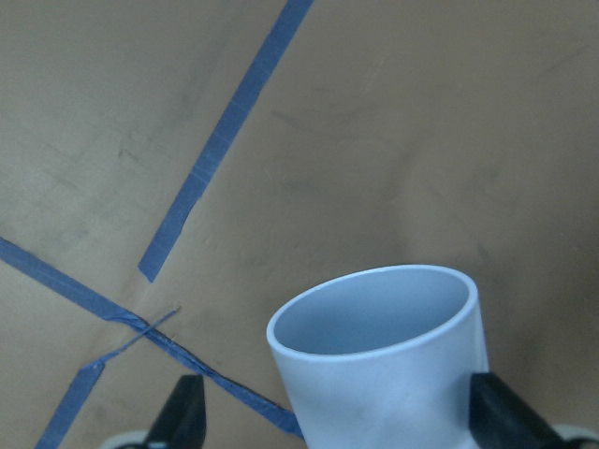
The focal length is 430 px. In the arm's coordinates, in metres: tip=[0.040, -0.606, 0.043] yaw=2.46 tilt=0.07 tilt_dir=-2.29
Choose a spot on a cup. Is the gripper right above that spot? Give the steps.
Cup: pixel (384, 329)
Going straight down, the gripper lands at: (333, 382)
Gap right in the image ≈ 0.026 m
Gap up in the image ≈ 0.009 m
Image right, in the arm's axes = (cos(yaw), sin(yaw)) = (cos(2.46), sin(2.46)) = (-0.777, 0.630)
Image up, in the arm's axes = (-sin(yaw), cos(yaw)) = (-0.630, -0.777)
Move = gap right · image right + gap up · image up = 0.026 · (-0.777, 0.630) + 0.009 · (-0.630, -0.777) = (-0.026, 0.009) m
Goal = tip + move = (0.040, -0.606) + (-0.026, 0.009) = (0.014, -0.597) m
Length of the move = √((-0.026)² + 0.009²) = 0.028 m
Lined up (within 0.02 m)? 0.028 ≥ 0.02, so no
